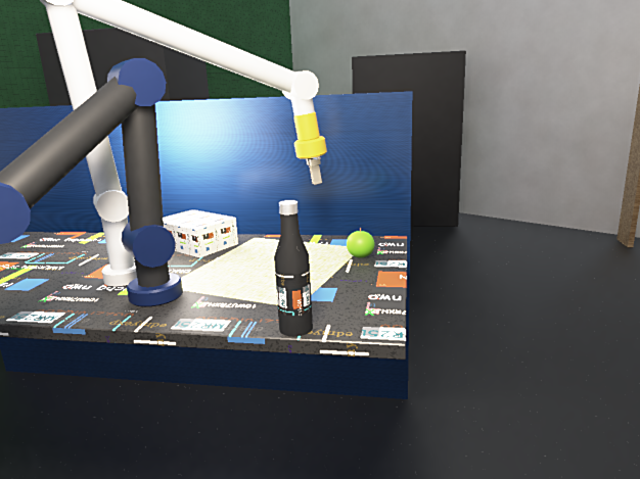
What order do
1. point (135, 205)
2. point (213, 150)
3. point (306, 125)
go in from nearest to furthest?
point (135, 205) → point (306, 125) → point (213, 150)

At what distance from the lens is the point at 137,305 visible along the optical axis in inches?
38.47

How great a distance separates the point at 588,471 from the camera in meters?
1.429

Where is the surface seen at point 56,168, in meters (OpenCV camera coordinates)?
(-0.407, -0.111, 0.743)

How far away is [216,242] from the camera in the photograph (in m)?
1.293

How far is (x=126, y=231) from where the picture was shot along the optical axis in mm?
980

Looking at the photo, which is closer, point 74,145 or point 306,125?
point 74,145

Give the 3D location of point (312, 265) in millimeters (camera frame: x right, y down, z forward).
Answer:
(-18, 62, 1169)

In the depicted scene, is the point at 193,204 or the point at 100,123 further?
the point at 193,204

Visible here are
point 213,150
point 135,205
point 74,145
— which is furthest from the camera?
point 213,150

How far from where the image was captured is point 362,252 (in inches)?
46.24

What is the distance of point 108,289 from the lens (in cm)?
107.4

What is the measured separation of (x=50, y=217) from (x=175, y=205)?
20.43 inches

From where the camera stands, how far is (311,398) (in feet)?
5.983

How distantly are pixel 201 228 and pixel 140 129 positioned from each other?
1.284 ft

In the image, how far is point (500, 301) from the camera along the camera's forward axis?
2563mm

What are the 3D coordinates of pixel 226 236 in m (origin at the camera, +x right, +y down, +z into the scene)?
(-0.257, -0.008, 1.319)

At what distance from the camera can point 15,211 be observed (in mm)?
672

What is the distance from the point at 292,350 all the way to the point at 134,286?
1.256 feet

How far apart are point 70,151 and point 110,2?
0.389m

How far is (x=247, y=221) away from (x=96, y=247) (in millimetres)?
505

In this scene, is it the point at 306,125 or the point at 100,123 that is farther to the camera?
the point at 306,125

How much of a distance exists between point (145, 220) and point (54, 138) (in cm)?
23.8
